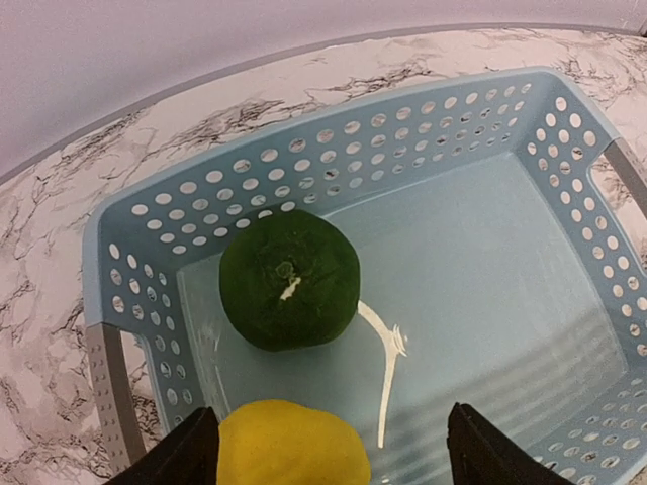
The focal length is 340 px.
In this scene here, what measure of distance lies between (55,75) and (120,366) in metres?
0.34

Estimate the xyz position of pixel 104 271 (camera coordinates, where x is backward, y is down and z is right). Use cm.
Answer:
(-13.8, 1.0, -10.6)

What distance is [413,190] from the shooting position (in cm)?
22.7

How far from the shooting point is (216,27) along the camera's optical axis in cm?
28.3

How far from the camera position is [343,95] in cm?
27.5

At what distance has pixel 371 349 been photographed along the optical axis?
190 mm

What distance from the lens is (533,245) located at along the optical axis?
20.6cm

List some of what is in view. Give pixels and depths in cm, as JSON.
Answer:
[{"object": "blue basket", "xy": [354, 112], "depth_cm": 16.0}, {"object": "dark green fruit", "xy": [288, 280], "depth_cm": 15.4}, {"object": "yellow lemon", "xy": [288, 445], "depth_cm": 12.5}]

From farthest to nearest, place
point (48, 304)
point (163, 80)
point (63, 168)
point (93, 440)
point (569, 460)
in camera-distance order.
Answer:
point (163, 80) > point (63, 168) > point (48, 304) > point (93, 440) > point (569, 460)

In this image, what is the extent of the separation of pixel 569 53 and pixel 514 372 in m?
0.38

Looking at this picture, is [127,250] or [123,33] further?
[123,33]

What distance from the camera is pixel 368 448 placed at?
168mm

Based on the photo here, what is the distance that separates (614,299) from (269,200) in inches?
9.24

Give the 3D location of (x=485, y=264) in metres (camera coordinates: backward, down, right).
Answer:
(-0.204, 0.009, 0.100)

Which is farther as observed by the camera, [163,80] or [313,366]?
[163,80]

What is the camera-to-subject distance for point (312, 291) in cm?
15.5

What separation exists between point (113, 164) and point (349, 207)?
0.739 ft

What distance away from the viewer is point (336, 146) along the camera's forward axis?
6.91 inches
